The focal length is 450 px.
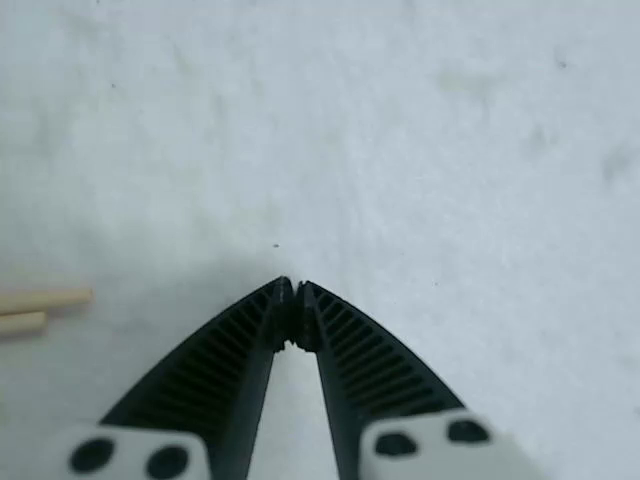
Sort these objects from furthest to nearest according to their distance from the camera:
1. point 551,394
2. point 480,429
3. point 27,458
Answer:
point 551,394 > point 27,458 > point 480,429

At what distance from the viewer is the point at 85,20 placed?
0.405 feet

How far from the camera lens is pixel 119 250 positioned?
12.4 cm

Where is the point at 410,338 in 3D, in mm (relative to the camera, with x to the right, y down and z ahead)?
(29, 32, 138)

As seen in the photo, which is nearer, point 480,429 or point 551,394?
point 480,429

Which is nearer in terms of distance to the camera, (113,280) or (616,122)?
(113,280)

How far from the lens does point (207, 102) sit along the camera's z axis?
129 millimetres

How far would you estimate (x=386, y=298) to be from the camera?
137mm

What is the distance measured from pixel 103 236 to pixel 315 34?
84 mm

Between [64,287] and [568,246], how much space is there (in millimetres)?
152

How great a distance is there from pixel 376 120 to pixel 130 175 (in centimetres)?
7.3

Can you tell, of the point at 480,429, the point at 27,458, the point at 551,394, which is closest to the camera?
the point at 480,429

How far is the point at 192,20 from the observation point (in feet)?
0.422

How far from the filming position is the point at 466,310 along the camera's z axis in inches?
5.58

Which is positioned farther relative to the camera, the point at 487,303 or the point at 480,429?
the point at 487,303

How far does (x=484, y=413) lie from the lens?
0.465 ft

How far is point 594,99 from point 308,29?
97 mm

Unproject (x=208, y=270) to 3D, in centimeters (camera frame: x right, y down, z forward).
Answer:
(-3.0, 1.1, 12.8)

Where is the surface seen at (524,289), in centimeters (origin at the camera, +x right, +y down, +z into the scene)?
(6.7, 1.8, 14.5)

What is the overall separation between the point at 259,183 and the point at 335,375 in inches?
2.39

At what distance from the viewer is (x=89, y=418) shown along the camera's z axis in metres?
0.122

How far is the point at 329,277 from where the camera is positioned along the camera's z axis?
0.134 metres

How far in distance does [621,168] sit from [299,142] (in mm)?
109
